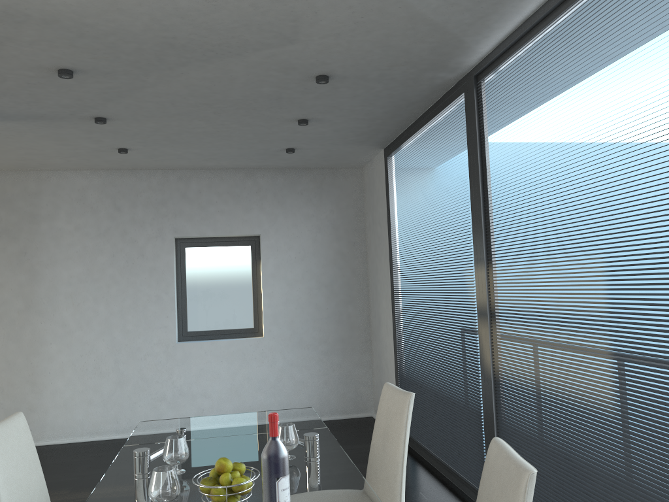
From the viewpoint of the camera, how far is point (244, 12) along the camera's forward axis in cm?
269

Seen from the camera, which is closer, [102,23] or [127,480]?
[127,480]

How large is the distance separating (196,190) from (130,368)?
6.33 ft

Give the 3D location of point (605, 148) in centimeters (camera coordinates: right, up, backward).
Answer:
(111, 42, -237)

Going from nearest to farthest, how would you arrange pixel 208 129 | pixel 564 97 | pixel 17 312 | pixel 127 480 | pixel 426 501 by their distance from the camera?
pixel 127 480 → pixel 564 97 → pixel 426 501 → pixel 208 129 → pixel 17 312

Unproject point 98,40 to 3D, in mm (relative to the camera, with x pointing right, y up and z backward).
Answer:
(-1188, 1060, -2923)

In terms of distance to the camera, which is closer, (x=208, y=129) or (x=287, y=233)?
(x=208, y=129)

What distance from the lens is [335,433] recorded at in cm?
557

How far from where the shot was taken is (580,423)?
101 inches

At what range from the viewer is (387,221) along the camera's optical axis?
551cm

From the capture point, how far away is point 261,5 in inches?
104

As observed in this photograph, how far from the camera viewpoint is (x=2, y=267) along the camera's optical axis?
18.7ft

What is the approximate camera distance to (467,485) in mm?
3821

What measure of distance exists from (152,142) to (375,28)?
2.66 meters

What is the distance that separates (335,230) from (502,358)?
3.30 m

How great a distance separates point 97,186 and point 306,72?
3.33 metres

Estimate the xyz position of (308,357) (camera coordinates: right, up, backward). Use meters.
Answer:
(-0.27, -1.14, -6.17)

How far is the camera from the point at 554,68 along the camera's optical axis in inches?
107

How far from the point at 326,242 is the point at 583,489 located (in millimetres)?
4079

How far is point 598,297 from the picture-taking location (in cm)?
245

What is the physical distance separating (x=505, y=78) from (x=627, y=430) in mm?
1893

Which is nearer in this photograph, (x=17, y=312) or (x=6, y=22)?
(x=6, y=22)

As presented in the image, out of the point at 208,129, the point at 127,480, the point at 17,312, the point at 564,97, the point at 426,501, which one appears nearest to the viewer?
the point at 127,480
